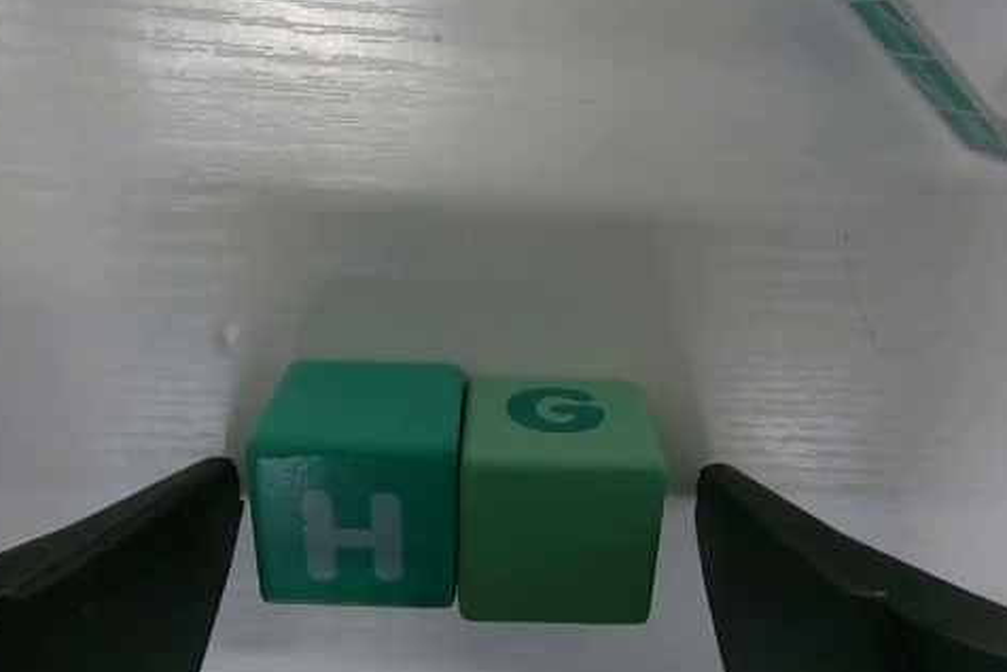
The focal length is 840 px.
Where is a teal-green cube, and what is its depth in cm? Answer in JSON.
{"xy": [352, 450], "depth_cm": 11.7}
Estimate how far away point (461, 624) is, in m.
0.164
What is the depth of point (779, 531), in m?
0.108
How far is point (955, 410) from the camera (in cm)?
14.5
